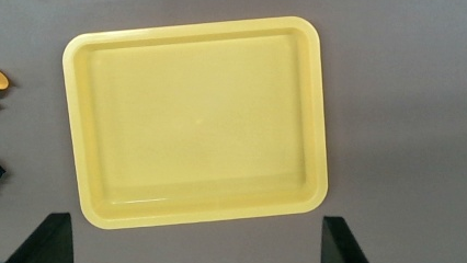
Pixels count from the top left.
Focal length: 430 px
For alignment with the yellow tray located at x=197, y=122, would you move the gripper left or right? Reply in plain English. That's left.
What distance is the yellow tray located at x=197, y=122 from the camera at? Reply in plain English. It's roughly 587 mm from the lens.
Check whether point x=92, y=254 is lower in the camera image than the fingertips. Yes.
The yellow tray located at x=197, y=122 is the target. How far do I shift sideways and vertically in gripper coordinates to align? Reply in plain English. Move 29 mm left and 60 mm down.
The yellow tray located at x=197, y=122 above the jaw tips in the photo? Yes.
